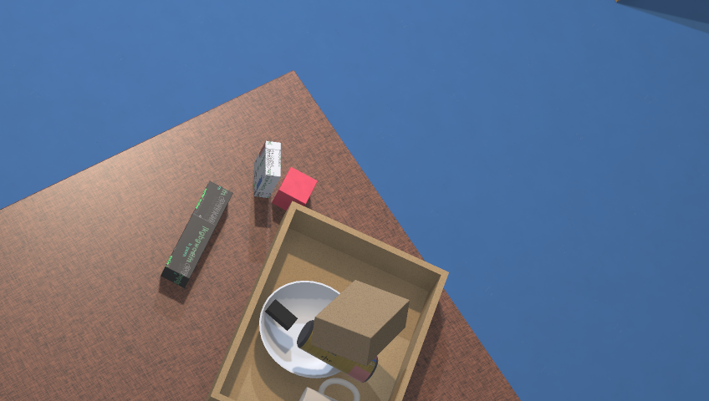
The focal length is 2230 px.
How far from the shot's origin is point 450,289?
5.04 metres

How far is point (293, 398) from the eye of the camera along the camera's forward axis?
12.392 feet

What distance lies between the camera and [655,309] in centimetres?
516.2

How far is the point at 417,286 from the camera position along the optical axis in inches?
155.02

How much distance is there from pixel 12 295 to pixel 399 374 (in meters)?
0.67

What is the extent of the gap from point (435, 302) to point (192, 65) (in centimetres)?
143.8

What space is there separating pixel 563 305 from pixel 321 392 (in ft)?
4.82

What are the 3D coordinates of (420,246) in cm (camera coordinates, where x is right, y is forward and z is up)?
(15.1, 506.3, -10.3)

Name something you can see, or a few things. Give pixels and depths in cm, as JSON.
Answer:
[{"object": "block", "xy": [281, 315], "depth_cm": 378.6}, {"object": "cube", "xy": [294, 189], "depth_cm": 389.8}]

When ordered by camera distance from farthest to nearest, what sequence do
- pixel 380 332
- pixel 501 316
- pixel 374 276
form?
pixel 501 316 → pixel 374 276 → pixel 380 332

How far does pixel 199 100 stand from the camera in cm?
506.9

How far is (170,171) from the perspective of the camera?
3.91m

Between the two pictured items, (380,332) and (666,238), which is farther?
(666,238)

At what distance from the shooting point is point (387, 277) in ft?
12.89

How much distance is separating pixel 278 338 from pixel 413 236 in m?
1.29

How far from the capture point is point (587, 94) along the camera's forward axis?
5.37m

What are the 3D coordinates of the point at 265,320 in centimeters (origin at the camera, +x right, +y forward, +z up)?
(-15.1, 379.8, -20.4)

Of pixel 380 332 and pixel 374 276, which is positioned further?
pixel 374 276
